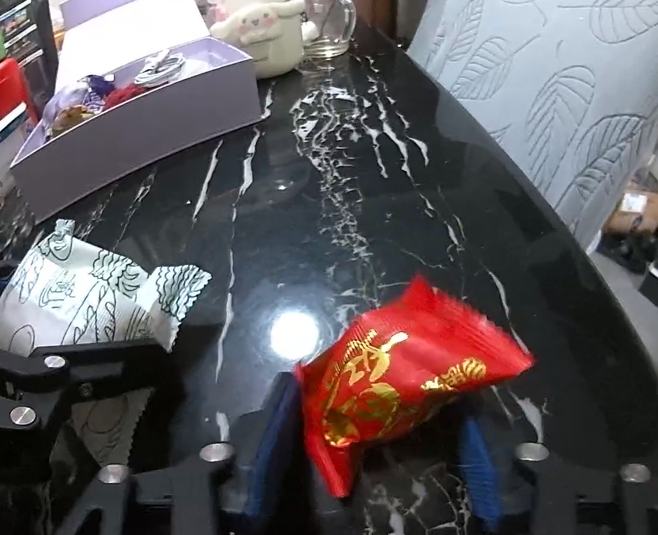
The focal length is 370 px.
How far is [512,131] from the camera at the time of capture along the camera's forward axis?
35.7 centimetres

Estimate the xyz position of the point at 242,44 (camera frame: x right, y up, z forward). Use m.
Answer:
(-0.097, 0.233, 0.325)

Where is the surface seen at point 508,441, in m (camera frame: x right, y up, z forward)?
(0.043, -0.042, 0.074)

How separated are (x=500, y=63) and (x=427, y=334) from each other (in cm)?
44.0

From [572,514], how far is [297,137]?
0.27 m

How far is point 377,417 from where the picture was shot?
0.293 feet

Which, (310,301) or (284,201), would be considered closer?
(310,301)

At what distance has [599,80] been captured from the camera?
0.24 meters

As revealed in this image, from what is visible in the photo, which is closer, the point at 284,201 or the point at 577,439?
the point at 577,439

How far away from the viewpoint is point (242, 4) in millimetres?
303

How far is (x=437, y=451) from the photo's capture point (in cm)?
10.7

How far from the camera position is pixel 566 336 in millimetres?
131

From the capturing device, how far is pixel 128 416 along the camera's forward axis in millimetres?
113

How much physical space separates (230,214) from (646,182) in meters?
1.55

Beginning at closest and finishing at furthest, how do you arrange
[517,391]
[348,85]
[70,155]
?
[517,391], [70,155], [348,85]

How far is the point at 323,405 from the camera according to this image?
0.326ft

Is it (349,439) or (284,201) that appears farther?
(284,201)

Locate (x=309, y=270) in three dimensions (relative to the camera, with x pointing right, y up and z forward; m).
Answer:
(-0.009, -0.001, 0.170)

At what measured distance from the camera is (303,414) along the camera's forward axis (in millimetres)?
112

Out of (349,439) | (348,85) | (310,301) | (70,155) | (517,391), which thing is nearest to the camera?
(349,439)

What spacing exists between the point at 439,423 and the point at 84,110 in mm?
343

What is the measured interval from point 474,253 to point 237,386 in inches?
4.88

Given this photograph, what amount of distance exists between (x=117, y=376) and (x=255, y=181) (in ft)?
0.51
